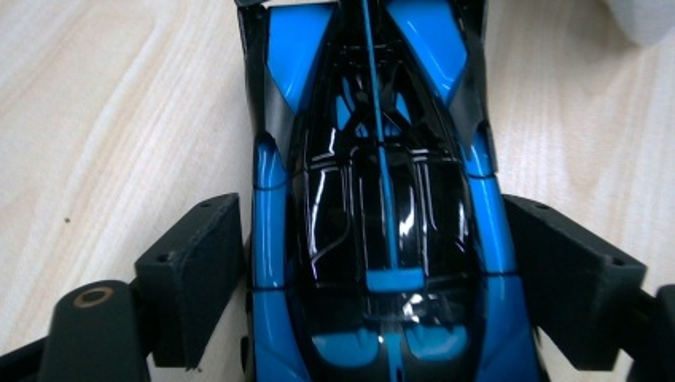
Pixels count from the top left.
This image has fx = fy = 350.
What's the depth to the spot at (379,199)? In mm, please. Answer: about 69 mm
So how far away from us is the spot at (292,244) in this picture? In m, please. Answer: about 0.073 m
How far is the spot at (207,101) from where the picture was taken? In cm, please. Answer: about 12.0 cm
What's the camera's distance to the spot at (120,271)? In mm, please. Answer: about 103 mm
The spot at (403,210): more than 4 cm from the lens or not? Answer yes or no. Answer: yes
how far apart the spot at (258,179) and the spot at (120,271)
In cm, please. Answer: about 6.0 cm
